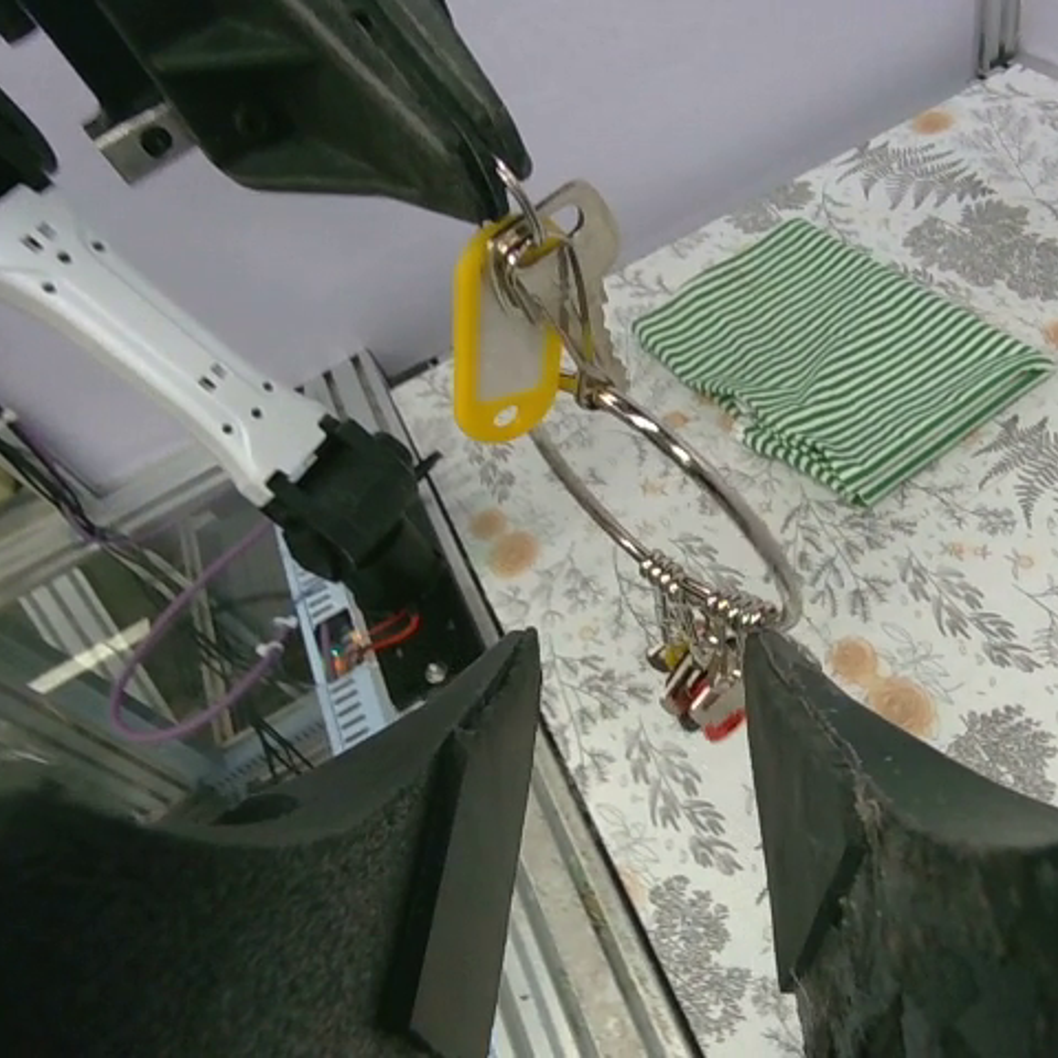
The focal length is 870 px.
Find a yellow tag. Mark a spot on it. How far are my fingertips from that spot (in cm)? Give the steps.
Where the fingertips would meet: pixel (643, 646), depth: about 14.9 cm
Yellow tag: pixel (503, 353), depth: about 15.2 cm
Forward = object depth - fingertip depth = 15.2 - 14.9 = 0.3 cm
Right of the fingertips: about -2.4 cm
Down from the fingertips: about -5.1 cm
Straight-line distance = sqrt(forward^2 + right^2 + down^2) = sqrt(0.3^2 + (-2.4)^2 + (-5.1)^2) = 5.6 cm
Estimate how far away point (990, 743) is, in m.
0.464
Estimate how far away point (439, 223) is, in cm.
77.8
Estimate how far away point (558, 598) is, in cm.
59.4
